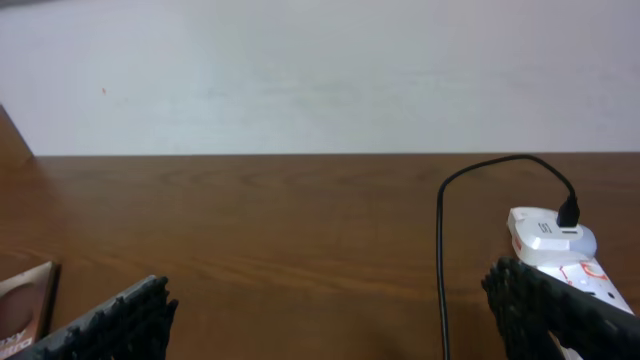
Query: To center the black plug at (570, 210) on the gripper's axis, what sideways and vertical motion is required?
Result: You'd move 26.1 centimeters right and 9.7 centimeters down.
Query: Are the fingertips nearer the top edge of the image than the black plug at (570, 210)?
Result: No.
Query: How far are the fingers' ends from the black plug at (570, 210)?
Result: Estimated at 35.4 centimeters.
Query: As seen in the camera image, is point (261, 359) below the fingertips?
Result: Yes.
